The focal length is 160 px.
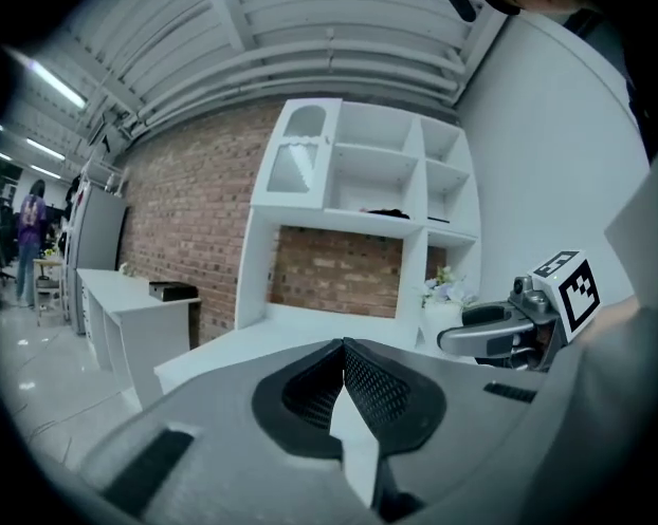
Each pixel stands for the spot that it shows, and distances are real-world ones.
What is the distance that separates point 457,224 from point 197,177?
69.13 inches

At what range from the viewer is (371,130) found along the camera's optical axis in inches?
29.20

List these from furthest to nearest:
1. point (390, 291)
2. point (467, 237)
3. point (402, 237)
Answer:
point (390, 291) > point (402, 237) > point (467, 237)

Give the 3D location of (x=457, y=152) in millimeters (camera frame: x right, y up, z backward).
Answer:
(692, 599, -608)

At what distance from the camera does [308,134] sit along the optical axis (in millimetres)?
586

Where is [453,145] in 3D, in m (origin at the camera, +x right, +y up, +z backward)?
(0.703, 0.671, -0.633)

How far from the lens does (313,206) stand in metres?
0.555

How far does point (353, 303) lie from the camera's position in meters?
0.827

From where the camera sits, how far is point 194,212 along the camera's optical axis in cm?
93.2

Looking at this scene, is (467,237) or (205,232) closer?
(467,237)

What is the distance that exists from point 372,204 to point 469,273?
0.571 metres

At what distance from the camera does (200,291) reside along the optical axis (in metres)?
0.895

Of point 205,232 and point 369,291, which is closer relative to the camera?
point 369,291

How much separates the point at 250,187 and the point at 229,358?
951 millimetres

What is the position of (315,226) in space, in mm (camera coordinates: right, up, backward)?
(-66, 178, -775)

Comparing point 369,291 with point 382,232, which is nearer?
point 382,232

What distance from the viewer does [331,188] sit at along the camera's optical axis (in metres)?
0.717

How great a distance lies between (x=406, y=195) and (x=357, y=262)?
0.427m

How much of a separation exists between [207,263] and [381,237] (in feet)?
3.553

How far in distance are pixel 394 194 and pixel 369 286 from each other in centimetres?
51.9

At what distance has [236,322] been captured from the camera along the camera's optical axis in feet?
1.839

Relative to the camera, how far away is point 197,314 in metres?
0.887

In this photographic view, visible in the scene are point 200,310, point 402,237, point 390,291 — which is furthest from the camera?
point 200,310
